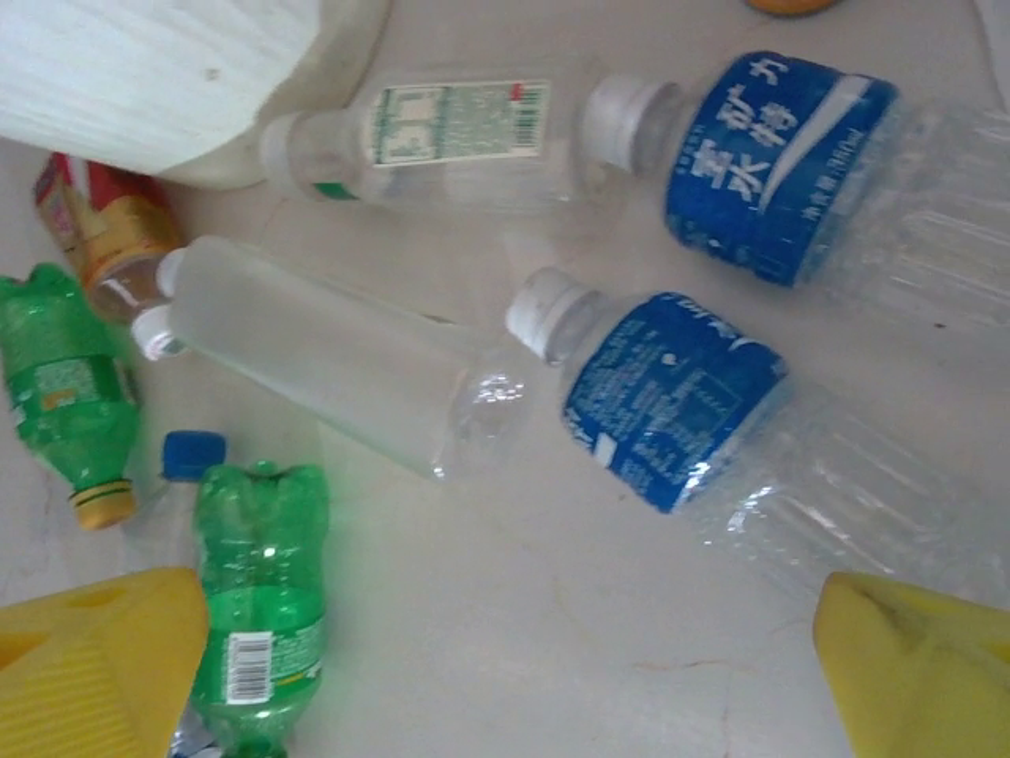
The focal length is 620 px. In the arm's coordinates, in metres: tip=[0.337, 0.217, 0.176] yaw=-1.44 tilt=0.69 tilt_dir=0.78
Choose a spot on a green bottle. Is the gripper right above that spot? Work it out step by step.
Green bottle: pixel (68, 382)
Going straight down, the gripper lands at: (663, 509)
Gap right in the picture ≈ -0.336 m
Gap up in the picture ≈ 0.046 m
Picture right, in the arm's axes = (cos(yaw), sin(yaw)) = (cos(-1.44), sin(-1.44)) = (0.130, -0.991)
Picture up, in the arm's axes = (-sin(yaw), cos(yaw)) = (0.991, 0.130)
Move = gap right * picture right + gap up * picture up = -0.336 * (0.130, -0.991) + 0.046 * (0.991, 0.130) = (0.002, 0.339) m
New position = tip + move = (0.337, 0.217) + (0.002, 0.339) = (0.339, 0.556) m
Length of the move = sqrt(0.002^2 + 0.339^2) = 0.339 m
Lined up (within 0.02 m)? 0.339 >= 0.02, so no
